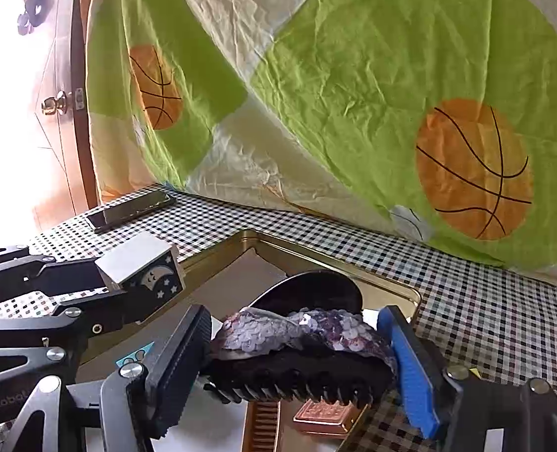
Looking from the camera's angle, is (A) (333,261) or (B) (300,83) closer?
(A) (333,261)

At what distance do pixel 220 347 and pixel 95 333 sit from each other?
2.45 inches

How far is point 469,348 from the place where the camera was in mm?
227

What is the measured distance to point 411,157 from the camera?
321mm

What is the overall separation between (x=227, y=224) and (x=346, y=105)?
0.786 feet

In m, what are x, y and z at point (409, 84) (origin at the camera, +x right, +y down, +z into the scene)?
(0.143, -0.157, 0.288)

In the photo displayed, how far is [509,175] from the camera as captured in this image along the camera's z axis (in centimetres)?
26.5

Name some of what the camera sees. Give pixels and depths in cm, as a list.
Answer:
- copper-coloured comb (262, 439): 15.2 cm

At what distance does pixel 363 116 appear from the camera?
332 mm

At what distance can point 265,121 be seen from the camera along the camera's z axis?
0.419 meters

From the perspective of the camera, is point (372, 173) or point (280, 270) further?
point (372, 173)

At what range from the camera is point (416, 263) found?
35.1 centimetres

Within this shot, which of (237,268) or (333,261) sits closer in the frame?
(333,261)

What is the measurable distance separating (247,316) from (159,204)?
0.440 metres

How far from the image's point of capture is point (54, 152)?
706 mm

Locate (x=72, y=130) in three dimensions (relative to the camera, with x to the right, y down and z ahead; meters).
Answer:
(-0.521, -0.239, 0.609)

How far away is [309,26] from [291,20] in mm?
27

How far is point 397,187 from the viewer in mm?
348
